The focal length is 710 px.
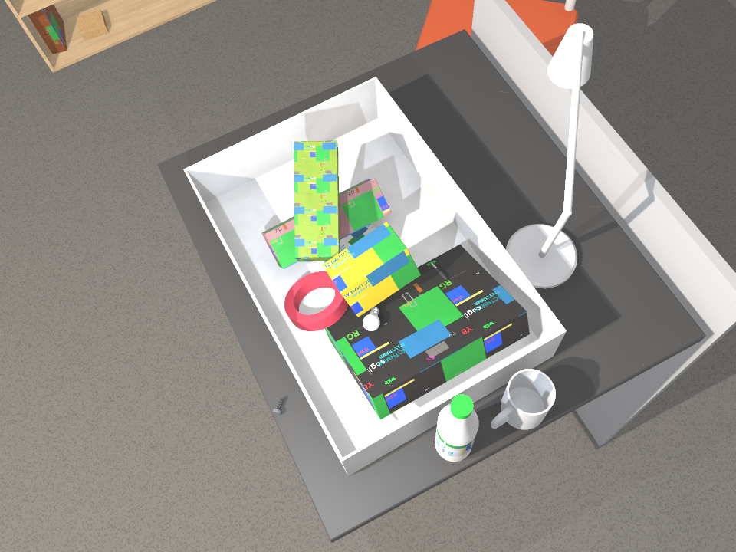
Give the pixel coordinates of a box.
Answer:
(372, 269)

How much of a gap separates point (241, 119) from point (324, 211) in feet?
5.027

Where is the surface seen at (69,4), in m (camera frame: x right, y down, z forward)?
(-1.192, -1.082, 2.836)

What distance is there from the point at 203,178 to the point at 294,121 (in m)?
0.200

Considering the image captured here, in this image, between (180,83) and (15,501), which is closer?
(15,501)

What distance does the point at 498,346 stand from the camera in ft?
3.718

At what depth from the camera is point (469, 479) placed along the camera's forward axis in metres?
2.000

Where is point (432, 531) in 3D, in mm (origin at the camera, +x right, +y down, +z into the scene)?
(177, 700, 1946)

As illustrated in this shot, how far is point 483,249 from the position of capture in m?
1.258

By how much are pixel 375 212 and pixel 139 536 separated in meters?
1.281

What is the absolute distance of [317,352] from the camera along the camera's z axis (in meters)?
1.239

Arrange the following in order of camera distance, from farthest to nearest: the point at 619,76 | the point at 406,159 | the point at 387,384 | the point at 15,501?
the point at 619,76, the point at 15,501, the point at 406,159, the point at 387,384

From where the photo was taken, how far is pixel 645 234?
51.07 inches

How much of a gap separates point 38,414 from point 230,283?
1199 millimetres

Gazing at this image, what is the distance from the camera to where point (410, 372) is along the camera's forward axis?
3.560 ft

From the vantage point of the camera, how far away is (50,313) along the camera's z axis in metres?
2.301

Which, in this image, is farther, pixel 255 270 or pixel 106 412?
pixel 106 412

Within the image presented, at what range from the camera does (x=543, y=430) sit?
2047 mm
